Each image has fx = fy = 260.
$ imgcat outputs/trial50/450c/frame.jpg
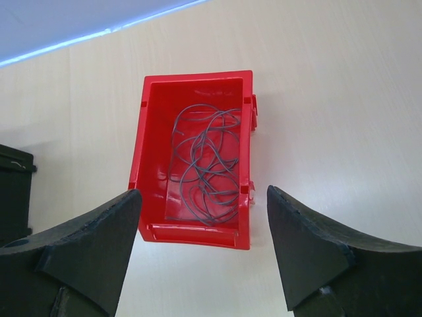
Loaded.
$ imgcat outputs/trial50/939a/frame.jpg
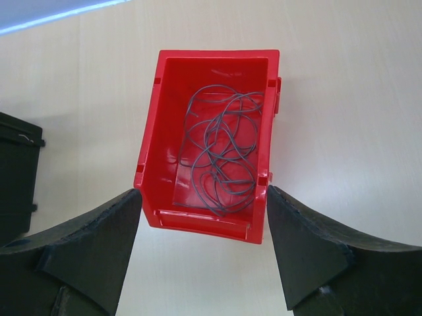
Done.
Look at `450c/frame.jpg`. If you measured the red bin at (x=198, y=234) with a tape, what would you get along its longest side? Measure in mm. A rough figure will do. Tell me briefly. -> around 178 millimeters
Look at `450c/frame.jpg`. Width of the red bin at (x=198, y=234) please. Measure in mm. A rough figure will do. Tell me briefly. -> roughly 117 millimeters
